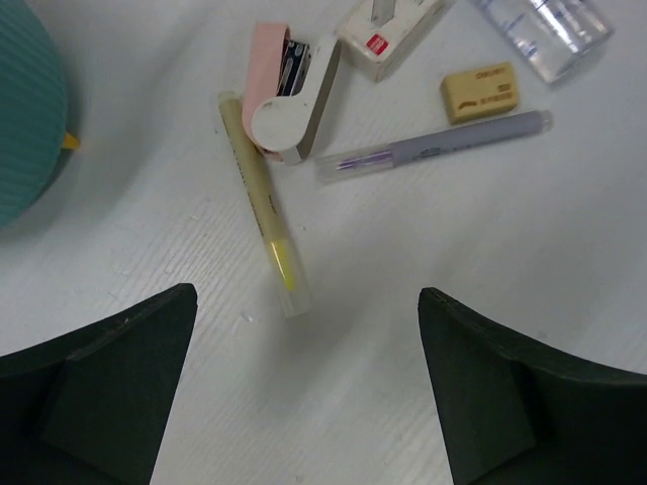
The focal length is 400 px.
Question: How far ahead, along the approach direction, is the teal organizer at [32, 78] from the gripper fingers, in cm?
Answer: About 8.1 cm along the axis.

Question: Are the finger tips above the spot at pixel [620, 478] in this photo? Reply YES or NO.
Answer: YES.

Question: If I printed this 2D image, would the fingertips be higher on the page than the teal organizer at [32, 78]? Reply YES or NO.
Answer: NO.

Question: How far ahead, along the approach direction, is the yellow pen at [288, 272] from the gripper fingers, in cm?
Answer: About 3.6 cm along the axis.

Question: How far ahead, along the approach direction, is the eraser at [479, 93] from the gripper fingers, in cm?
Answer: About 9.8 cm along the axis.

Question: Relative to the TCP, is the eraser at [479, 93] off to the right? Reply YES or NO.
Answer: YES

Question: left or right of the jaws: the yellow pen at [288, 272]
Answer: The yellow pen at [288, 272]? left.

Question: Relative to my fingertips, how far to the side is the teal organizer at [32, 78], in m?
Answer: Something like 0.119 m to the left.

